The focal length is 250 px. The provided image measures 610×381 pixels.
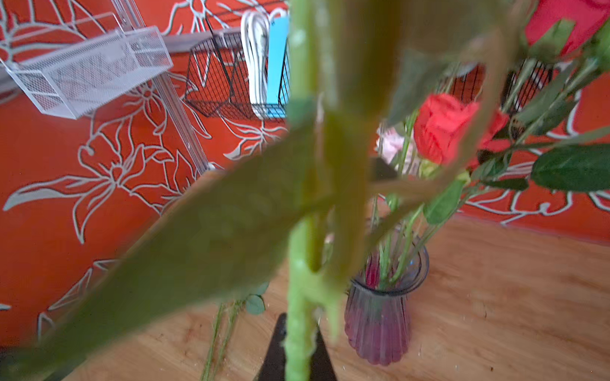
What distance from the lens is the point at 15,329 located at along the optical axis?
21.08 inches

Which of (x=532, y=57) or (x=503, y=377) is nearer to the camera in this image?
(x=532, y=57)

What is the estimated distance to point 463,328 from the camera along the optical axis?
43.0 centimetres

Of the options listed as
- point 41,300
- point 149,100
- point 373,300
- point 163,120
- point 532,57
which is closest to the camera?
point 532,57

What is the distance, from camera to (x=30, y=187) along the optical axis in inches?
20.29

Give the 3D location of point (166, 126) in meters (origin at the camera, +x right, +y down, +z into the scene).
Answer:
(-0.443, -0.193, 0.776)

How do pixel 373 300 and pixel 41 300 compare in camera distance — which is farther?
pixel 41 300

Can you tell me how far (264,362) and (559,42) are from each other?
25.8 cm

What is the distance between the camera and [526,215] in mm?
542

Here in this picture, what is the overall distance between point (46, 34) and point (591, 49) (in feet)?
2.747

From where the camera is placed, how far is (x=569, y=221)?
513 millimetres

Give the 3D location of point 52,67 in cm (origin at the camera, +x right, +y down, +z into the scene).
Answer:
(-42.8, -19.5, 39.9)

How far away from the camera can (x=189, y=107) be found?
770 millimetres

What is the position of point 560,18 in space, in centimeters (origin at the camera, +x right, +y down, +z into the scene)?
(17.2, -10.9, 17.1)

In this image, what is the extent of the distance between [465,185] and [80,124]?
78.1cm

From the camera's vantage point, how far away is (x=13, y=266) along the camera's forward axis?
514 millimetres

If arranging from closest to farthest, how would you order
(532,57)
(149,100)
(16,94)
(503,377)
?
(532,57) < (503,377) < (16,94) < (149,100)

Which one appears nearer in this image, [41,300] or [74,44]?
[74,44]

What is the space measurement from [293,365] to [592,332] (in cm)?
57.1

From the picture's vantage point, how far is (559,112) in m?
0.221

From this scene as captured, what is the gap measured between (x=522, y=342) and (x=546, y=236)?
0.229 meters

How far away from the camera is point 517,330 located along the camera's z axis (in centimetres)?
41.7

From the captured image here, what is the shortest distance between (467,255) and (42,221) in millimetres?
920
